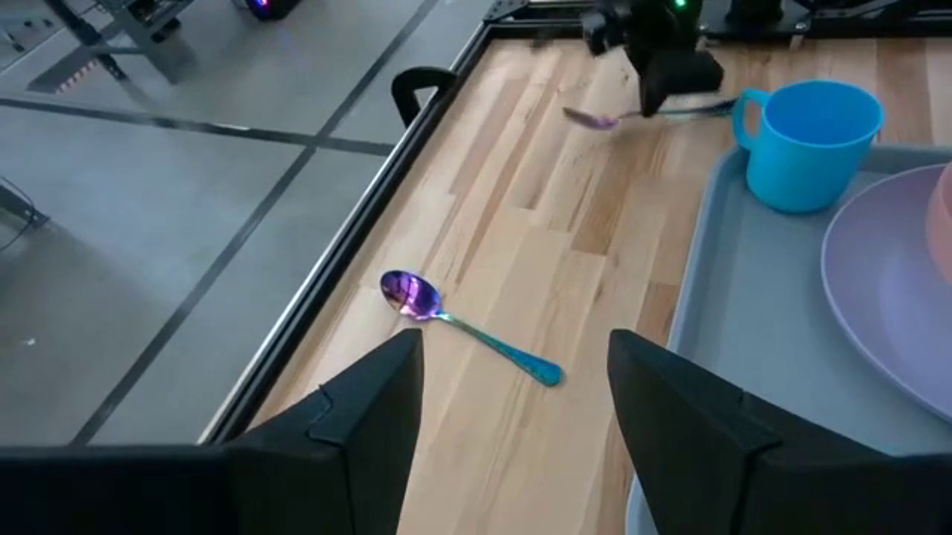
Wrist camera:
Input: Suppose a half-photo thumbnail must exclude the part of the tray at <754, 327>. Which half, left or right, should it show?
Options: right | left
Output: left
Input: Which direction in the picture, right or left, would the spoon at <411, 294> travel if it were pushed directly away from the gripper?
Options: left | right
Output: left
